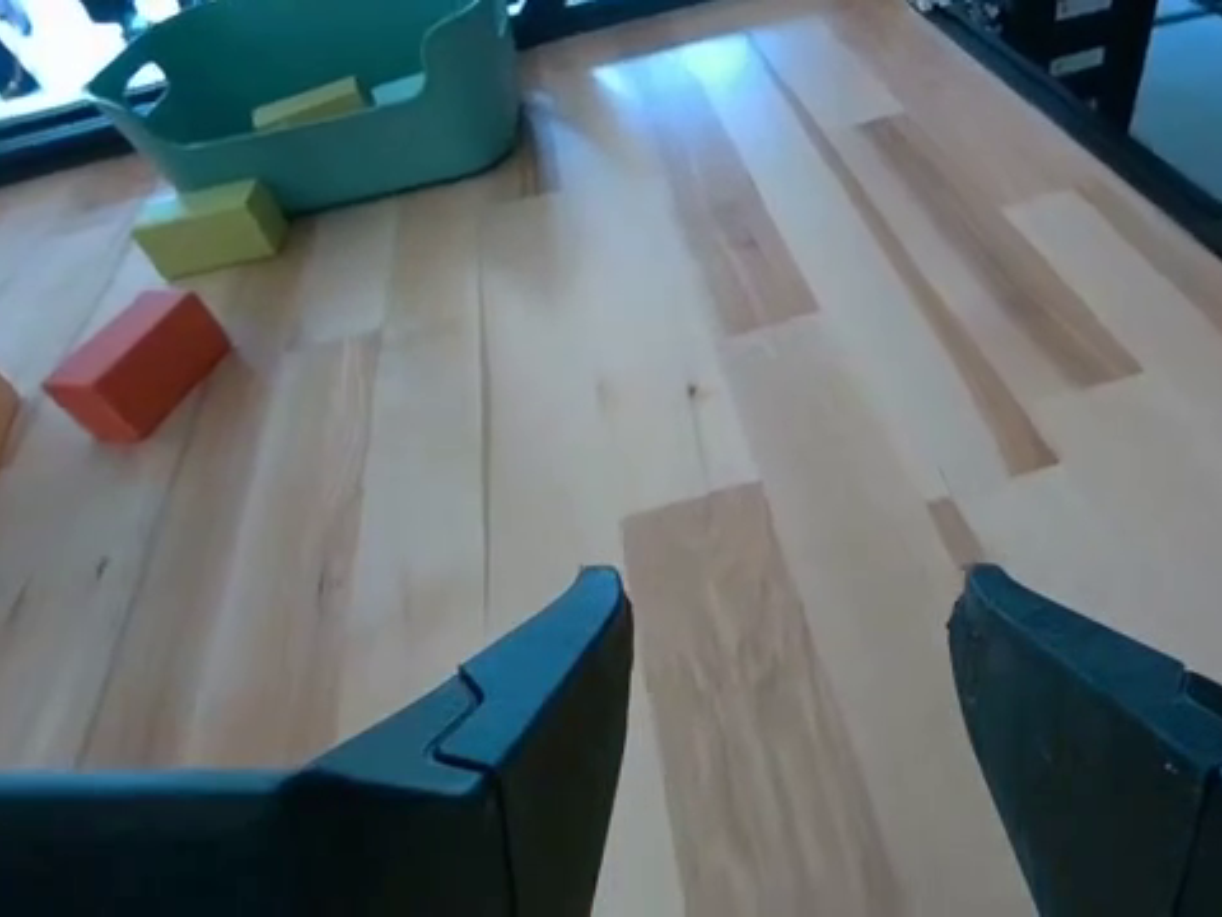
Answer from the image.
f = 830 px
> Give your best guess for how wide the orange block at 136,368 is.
1.6 in
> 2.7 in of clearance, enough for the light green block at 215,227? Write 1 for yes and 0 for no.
1
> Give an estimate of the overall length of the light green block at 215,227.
2.8 in
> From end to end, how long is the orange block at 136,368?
2.6 in
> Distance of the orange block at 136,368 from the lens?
13.0 in
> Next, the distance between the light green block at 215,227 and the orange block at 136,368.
4.4 in
